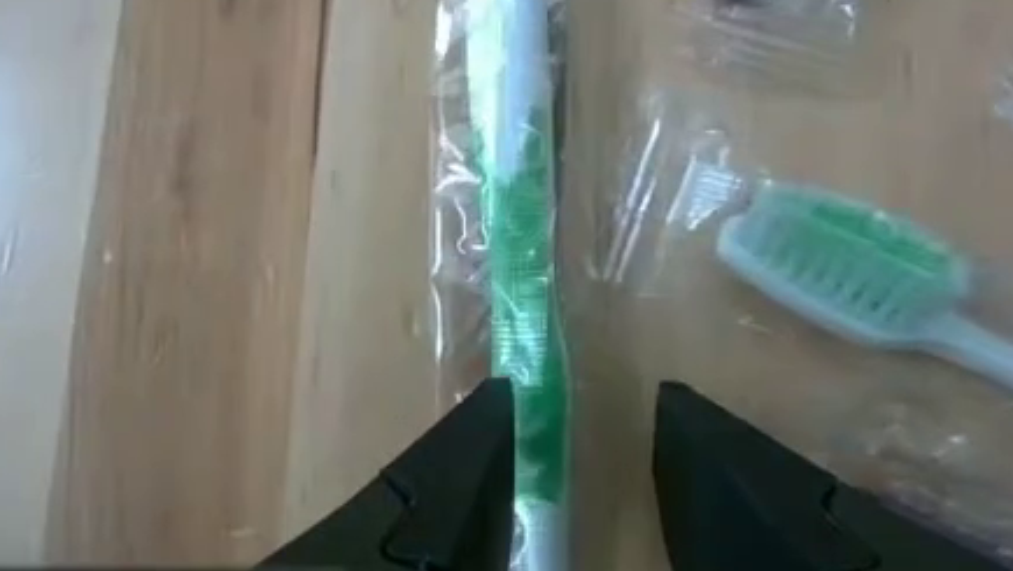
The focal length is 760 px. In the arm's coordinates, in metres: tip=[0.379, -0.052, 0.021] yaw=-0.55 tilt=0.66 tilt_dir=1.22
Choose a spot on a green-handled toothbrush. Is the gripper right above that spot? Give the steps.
Green-handled toothbrush: at (522, 222)
Going straight down, the gripper lands at: (585, 429)
Offset right in the picture: about -0.008 m
Offset up in the picture: about 0.030 m
Picture right, in the arm's axes = (cos(yaw), sin(yaw)) = (cos(-0.55), sin(-0.55)) = (0.853, -0.523)
Picture up, in the arm's axes = (-sin(yaw), cos(yaw)) = (0.523, 0.853)
Move = offset right * picture right + offset up * picture up = -0.008 * (0.853, -0.523) + 0.030 * (0.523, 0.853) = (0.009, 0.030) m
Goal = tip + move = (0.379, -0.052) + (0.009, 0.030) = (0.388, -0.022) m
Distance to move = sqrt(0.009^2 + 0.030^2) = 0.031 m
Lined up (within 0.02 m)? 0.031 >= 0.02, so no
